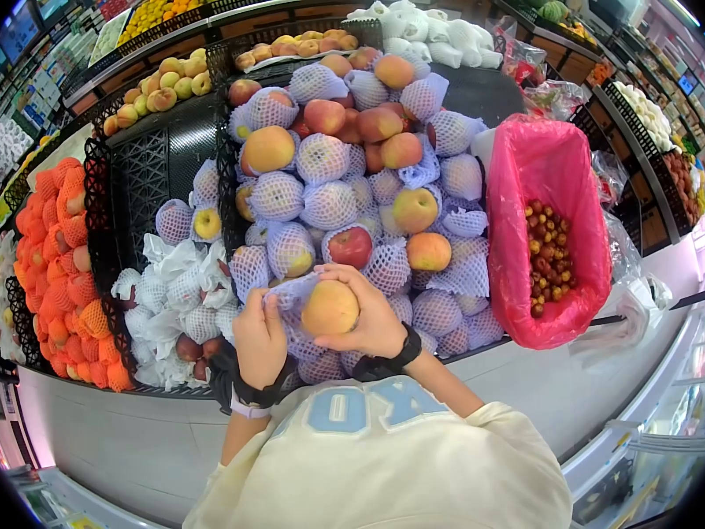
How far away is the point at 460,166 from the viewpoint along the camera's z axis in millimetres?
415

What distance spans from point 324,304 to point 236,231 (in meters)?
0.262

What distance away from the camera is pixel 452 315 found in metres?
0.435

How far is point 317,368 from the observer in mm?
426

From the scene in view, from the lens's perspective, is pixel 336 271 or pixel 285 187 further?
pixel 285 187

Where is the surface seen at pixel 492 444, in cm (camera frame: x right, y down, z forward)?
(14.5, 19.0, 20.8)

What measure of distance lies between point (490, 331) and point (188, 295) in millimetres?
586

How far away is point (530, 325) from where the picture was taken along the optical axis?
15.70 inches

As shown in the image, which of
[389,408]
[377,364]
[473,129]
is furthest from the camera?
[473,129]

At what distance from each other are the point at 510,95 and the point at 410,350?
719 millimetres

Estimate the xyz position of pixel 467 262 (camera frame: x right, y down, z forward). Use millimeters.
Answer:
(190, -2, 419)

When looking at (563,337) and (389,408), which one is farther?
(563,337)

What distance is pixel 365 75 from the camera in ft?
1.390

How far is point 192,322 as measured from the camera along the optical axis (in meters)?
0.472

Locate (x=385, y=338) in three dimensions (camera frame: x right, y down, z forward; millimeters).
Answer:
(39, 88, 311)

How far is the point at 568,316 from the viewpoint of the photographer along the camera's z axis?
0.415 metres

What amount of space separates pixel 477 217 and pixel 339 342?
0.294 meters

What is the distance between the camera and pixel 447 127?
0.393 meters

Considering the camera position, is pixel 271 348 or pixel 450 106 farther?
pixel 450 106

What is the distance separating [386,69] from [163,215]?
20.28 inches

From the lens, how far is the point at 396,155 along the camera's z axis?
0.406m

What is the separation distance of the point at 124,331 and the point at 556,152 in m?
1.062

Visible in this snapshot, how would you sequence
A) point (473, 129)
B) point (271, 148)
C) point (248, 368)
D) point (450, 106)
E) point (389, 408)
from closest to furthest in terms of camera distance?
point (389, 408)
point (248, 368)
point (271, 148)
point (473, 129)
point (450, 106)
